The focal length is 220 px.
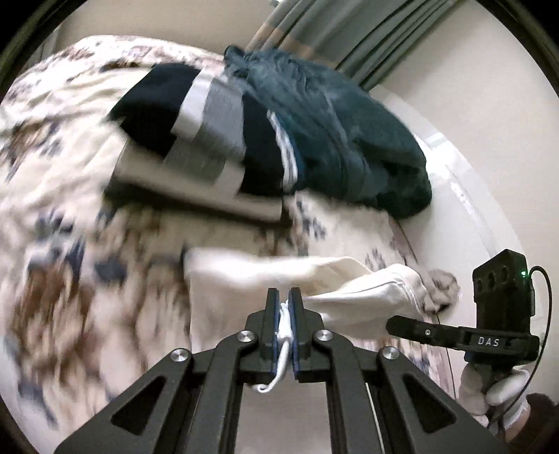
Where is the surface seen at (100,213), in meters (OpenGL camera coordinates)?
(-0.280, 0.033, -0.246)

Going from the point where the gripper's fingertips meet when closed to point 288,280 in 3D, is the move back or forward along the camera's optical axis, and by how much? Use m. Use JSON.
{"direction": "forward", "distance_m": 0.054}

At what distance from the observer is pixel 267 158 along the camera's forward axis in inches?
13.14

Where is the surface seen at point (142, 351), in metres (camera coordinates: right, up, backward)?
(-0.173, -0.147, -0.198)

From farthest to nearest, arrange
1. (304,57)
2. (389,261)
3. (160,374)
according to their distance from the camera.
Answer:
(304,57) → (389,261) → (160,374)

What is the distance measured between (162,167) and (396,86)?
1617 millimetres

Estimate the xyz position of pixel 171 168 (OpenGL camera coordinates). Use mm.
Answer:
(-154, 94, -266)

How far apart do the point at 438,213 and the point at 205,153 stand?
982 millimetres

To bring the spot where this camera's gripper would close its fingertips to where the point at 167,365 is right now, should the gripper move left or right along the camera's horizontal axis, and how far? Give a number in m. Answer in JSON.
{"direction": "left", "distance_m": 0.043}

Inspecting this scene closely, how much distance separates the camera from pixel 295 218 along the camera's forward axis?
0.498m

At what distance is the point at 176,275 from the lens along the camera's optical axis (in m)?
0.287

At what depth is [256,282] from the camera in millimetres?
180

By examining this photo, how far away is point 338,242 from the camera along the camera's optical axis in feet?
1.787

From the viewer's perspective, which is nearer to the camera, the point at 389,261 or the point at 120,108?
the point at 120,108

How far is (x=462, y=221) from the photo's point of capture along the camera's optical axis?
69.0 centimetres

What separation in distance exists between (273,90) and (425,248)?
895 millimetres

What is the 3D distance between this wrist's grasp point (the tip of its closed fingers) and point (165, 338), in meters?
0.205

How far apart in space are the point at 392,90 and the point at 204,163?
1.541 meters

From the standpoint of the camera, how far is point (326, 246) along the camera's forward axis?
51.1 cm

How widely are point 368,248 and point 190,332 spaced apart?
1.784 ft

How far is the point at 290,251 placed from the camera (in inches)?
17.36

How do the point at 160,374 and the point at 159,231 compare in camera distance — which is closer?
the point at 160,374

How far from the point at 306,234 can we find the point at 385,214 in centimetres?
53.7

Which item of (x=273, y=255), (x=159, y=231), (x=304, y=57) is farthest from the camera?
(x=304, y=57)

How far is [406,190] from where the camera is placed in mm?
756

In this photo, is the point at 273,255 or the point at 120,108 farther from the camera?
the point at 273,255

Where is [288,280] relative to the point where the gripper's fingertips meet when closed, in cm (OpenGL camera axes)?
(0.7, -0.5, -5.4)
